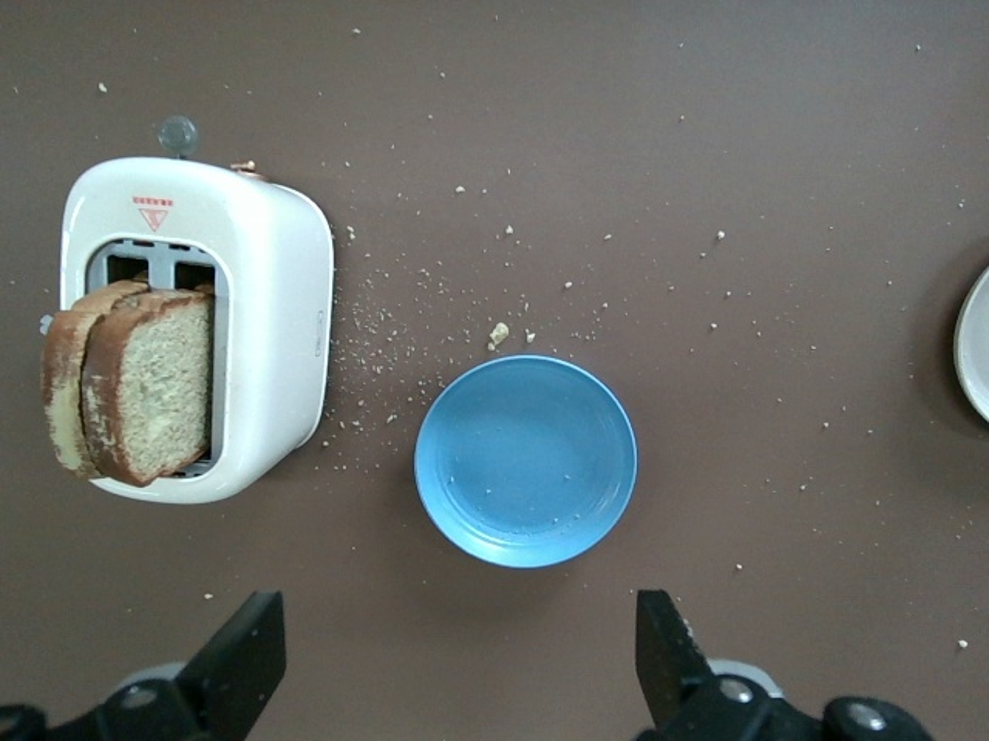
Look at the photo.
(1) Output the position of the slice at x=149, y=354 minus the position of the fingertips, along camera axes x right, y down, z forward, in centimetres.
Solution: -18.3, -7.5, 16.3
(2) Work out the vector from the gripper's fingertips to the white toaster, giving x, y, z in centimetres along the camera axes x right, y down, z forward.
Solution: -17.8, -15.6, 19.5
